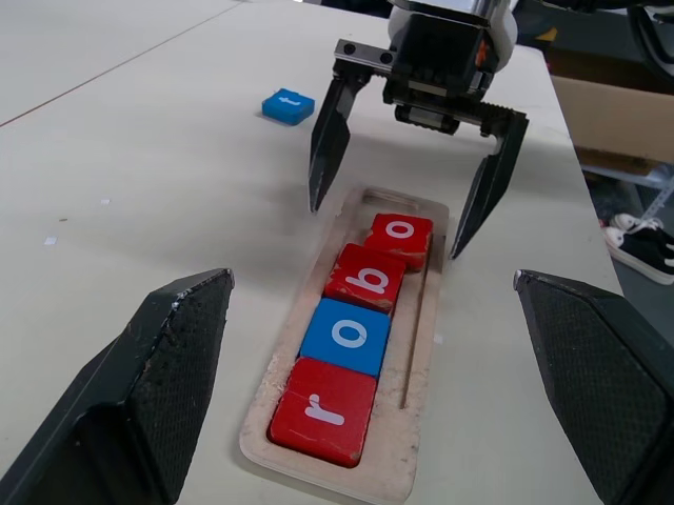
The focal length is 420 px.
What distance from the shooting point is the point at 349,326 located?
0.173 metres

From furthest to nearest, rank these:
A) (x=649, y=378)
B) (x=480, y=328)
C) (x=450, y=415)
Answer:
1. (x=480, y=328)
2. (x=450, y=415)
3. (x=649, y=378)

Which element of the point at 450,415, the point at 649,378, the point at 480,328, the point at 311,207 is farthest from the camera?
the point at 311,207

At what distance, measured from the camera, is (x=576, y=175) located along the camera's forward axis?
319 millimetres

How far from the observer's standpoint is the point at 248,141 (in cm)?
28.6

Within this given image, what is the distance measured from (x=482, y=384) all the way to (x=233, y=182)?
0.174 metres

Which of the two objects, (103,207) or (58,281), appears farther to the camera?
(103,207)

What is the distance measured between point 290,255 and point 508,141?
0.120 meters

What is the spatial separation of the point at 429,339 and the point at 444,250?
0.219 feet

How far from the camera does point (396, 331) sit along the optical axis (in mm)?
179

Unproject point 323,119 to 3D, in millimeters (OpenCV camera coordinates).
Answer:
(-7, -71, 216)

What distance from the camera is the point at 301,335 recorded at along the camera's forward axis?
0.171 metres

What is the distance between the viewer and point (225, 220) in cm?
22.4

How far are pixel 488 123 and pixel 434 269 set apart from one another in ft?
0.259

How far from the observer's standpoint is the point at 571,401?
0.079 metres

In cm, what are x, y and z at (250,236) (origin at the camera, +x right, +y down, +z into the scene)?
(-4.6, -1.0, 21.8)

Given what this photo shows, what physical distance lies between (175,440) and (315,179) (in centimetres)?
16.4

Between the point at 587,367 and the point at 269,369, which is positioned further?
the point at 269,369

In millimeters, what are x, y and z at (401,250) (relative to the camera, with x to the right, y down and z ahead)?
(31, -2, 205)

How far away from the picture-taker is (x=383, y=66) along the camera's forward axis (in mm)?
203

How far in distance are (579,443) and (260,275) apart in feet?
0.493

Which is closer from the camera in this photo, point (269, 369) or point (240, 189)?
point (269, 369)

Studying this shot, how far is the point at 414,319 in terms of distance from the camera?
0.187 meters
